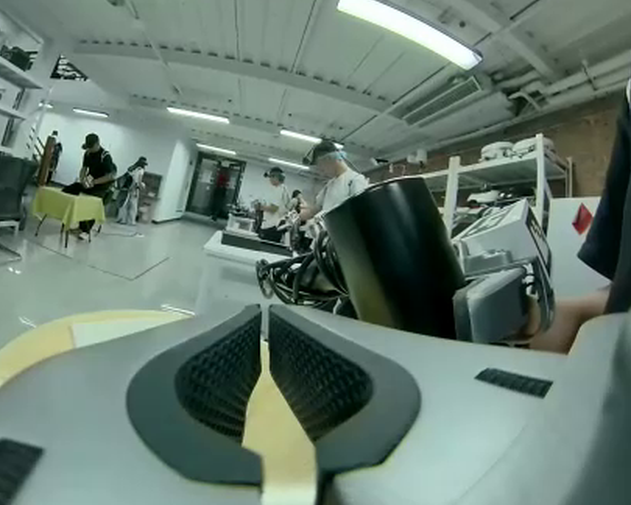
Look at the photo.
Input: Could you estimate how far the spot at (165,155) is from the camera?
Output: Around 4239 millimeters.
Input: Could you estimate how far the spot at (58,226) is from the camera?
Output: Around 2398 millimeters.
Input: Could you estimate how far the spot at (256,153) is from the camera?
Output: Around 4781 millimeters.
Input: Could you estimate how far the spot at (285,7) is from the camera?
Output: Around 1458 millimeters.
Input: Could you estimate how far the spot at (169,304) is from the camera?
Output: Around 2020 millimeters.
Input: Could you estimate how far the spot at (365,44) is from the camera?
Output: Around 1937 millimeters.
